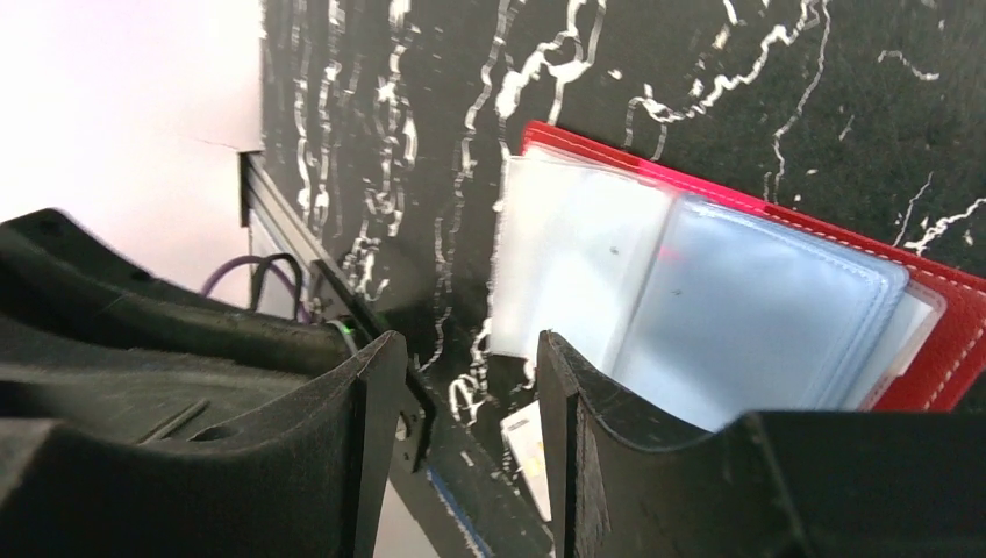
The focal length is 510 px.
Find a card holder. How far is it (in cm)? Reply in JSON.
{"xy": [769, 302], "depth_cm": 13.8}
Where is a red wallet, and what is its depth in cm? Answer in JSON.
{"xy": [929, 388], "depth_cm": 11.9}
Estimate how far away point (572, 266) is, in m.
0.192
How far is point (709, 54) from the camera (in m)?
0.150
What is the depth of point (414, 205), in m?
0.298
